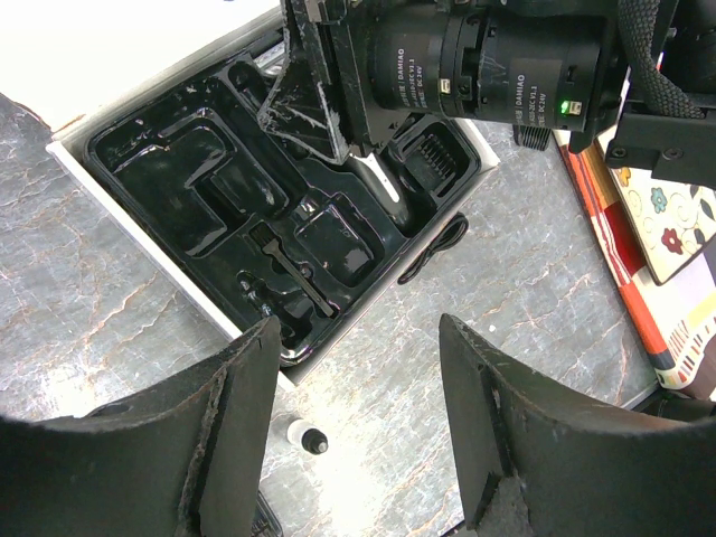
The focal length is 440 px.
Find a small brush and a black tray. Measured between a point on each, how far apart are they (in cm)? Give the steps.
Small brush: pixel (262, 234), depth ≈ 30.2 cm
Black tray: pixel (190, 165), depth ≈ 32.7 cm
Offset in the image plane ≈ 8.1 cm
Depth offset = 32.7 - 30.2 = 2.5 cm
Straight-line distance = √(offset in the image plane² + depth offset²) = √(8.1² + 2.5²) = 8.5 cm
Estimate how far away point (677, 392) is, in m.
0.535
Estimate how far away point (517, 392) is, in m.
0.082
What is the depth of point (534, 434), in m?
0.067
